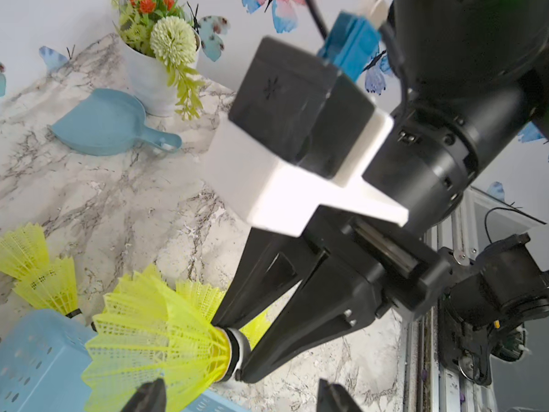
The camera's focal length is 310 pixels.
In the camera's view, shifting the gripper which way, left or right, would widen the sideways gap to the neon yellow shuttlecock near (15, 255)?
right
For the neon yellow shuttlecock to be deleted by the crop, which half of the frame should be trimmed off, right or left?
left
